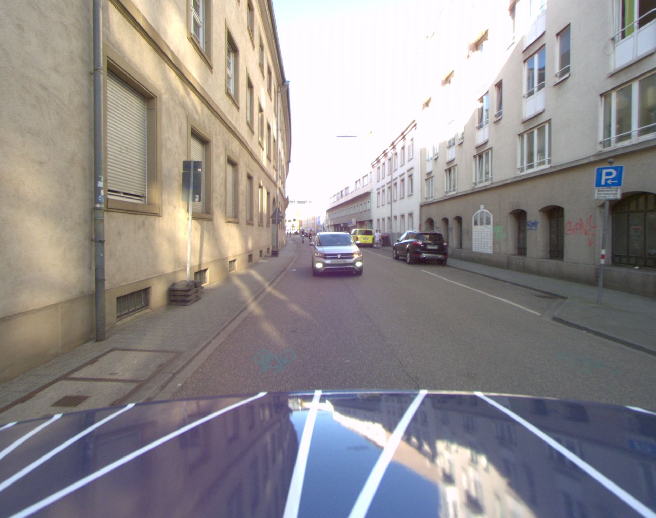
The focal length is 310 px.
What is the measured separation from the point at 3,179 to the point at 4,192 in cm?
13

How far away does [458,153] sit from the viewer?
1655cm

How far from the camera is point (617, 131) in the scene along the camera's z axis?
26.1ft

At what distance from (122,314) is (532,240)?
12.3 meters

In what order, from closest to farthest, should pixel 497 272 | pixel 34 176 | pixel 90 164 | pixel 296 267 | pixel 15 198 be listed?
pixel 15 198, pixel 34 176, pixel 90 164, pixel 497 272, pixel 296 267

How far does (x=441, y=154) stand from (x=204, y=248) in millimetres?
16000

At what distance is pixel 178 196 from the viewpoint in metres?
6.63

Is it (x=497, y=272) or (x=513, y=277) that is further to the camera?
(x=497, y=272)

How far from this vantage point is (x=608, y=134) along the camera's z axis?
8293mm

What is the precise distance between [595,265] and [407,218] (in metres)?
17.6

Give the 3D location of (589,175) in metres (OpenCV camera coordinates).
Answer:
(7.26, -2.35, 8.73)

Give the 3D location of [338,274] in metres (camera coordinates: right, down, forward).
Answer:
(0.33, 0.48, 10.43)

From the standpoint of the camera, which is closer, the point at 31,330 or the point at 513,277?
the point at 31,330

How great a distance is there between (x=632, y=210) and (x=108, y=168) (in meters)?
11.6

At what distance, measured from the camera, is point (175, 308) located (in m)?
6.17

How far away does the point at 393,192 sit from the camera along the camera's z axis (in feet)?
98.3

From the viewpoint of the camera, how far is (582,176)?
896 cm

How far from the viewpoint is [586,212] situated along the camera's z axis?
8910 millimetres

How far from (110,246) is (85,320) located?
43.2 inches

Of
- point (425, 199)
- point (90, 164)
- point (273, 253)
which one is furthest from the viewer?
point (425, 199)

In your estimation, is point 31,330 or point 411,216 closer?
point 31,330

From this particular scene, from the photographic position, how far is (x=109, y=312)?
4.56 metres

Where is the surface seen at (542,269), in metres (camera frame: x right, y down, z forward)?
(7.18, 0.32, 10.75)
